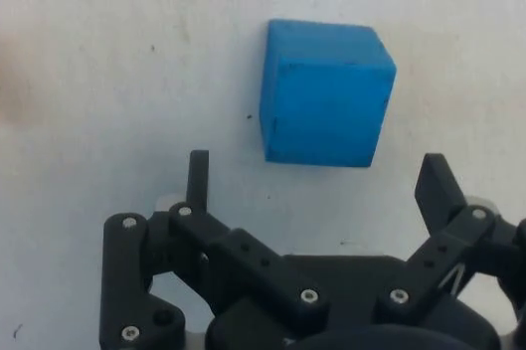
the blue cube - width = 60 millimeters
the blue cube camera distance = 250 millimeters
